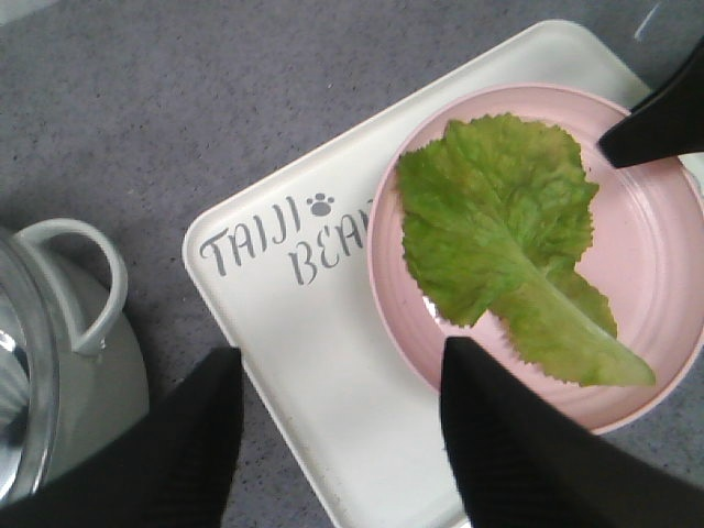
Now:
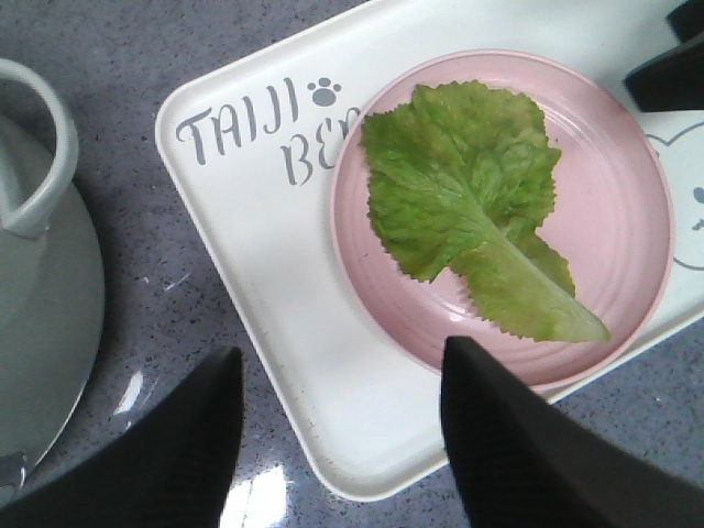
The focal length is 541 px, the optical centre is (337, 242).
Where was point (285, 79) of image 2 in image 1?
[287, 198]
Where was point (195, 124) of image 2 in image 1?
[215, 243]
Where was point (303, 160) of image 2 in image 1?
[307, 262]
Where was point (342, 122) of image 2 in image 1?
[338, 227]
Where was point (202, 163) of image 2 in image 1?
[223, 274]
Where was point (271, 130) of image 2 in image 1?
[278, 241]
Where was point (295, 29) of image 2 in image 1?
[292, 156]
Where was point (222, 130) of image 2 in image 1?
[238, 245]
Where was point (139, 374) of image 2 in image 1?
hidden
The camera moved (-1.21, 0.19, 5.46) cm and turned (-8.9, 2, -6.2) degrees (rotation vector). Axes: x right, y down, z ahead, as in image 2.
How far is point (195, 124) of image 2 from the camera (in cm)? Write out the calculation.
Match in image 1: (215, 243)
Lens distortion: small
With the camera's turn undone = (215, 243) rotated by (8.9, -2, 6.2) degrees = (198, 143)
Shift in y = 143 - 124 = 19 px
Pixels from centre = 143 - 242 = -99 px
Depth = (focal length * move down - pixels from centre * move ahead) / shift = (541 * 0.19 - (-99) * 5.46) / 19 = (102.79 - (-540.54)) / 19 = 643.33 / 19 = 33.9 cm
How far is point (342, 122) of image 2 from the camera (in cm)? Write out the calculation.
Match in image 1: (338, 227)
Lens distortion: small
With the camera's turn undone = (338, 227) rotated by (8.9, -2, 6.2) degrees = (325, 141)
Shift in y = 141 - 122 = 19 px
Pixels from centre = 141 - 242 = -101 px
Depth = (focal length * move down - pixels from centre * move ahead) / shift = (541 * 0.19 - (-101) * 5.46) / 19 = (102.79 - (-551.46)) / 19 = 654.25 / 19 = 34.4 cm
